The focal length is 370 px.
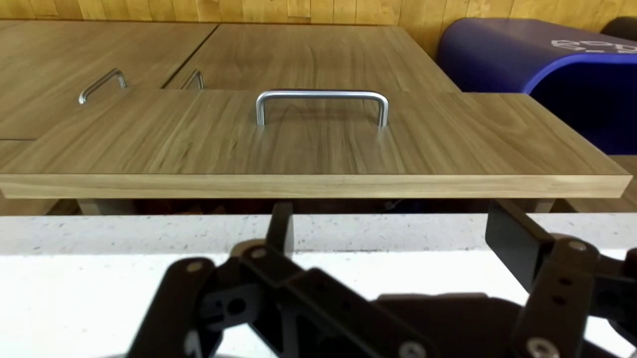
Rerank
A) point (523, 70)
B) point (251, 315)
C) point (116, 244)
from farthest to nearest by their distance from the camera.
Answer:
1. point (523, 70)
2. point (116, 244)
3. point (251, 315)

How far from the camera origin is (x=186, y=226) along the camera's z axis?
22.8cm

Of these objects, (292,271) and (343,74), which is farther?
(343,74)

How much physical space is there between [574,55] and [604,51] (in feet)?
0.27

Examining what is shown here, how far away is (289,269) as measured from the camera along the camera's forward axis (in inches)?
4.20

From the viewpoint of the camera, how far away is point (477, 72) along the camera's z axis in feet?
2.24

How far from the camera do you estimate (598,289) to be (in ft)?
0.37

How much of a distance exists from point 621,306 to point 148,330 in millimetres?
136

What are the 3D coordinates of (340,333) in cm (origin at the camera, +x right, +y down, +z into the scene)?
(0.4, 3.3, 7.8)

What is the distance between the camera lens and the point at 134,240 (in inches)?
8.64

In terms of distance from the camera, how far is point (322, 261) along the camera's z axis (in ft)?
0.74

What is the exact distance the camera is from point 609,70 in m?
0.64

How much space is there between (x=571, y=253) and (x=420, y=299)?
5.4cm

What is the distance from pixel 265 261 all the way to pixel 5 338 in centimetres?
27.5

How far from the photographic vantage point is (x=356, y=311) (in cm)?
8.4

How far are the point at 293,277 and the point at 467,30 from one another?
0.87 meters

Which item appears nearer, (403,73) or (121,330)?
(121,330)

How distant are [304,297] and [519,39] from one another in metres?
0.73

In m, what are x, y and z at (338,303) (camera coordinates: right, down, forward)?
(0.004, 0.030, 0.087)

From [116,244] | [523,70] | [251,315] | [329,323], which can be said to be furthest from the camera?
[523,70]

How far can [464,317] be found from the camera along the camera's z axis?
90 millimetres

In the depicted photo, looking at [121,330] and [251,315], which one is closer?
[251,315]

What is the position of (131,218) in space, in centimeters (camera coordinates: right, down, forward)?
(-11.9, 2.5, 23.0)
